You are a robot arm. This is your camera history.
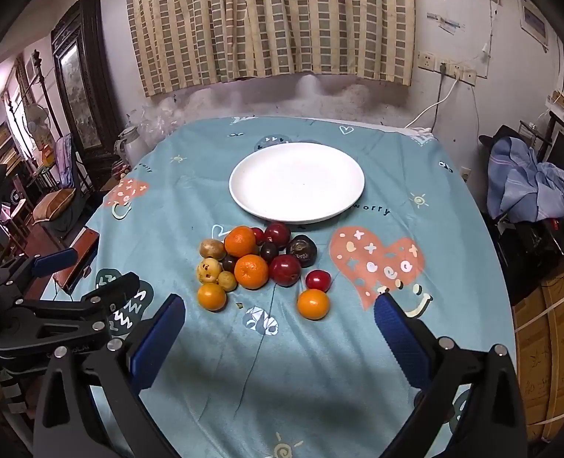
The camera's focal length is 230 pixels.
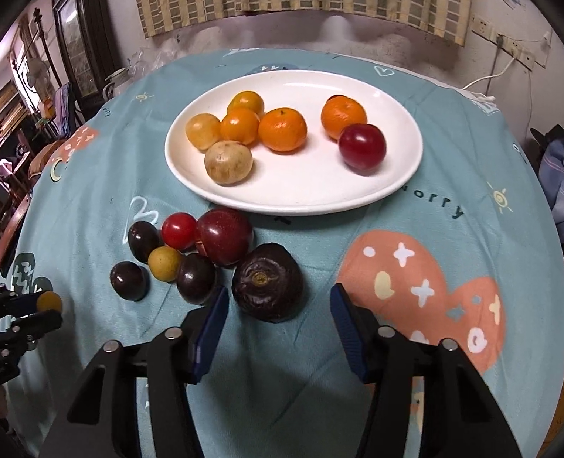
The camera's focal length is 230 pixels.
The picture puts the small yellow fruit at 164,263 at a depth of 0.136m.
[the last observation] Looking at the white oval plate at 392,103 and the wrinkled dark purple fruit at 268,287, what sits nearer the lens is the wrinkled dark purple fruit.
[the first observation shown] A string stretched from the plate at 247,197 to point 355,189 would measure 0.199m.
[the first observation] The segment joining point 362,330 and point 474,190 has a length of 1.480m.
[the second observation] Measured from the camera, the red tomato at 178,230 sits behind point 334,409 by 0.048m.
